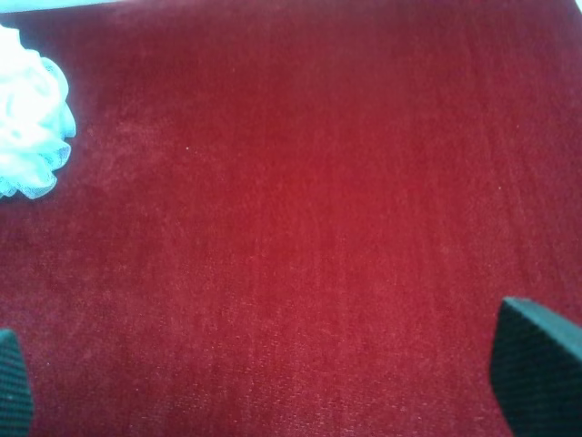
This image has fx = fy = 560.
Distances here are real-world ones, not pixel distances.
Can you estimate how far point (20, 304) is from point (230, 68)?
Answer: ~27.5 cm.
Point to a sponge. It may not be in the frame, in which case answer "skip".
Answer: (28, 127)
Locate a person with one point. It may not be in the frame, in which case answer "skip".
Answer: skip
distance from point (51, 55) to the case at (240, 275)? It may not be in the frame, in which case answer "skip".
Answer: skip
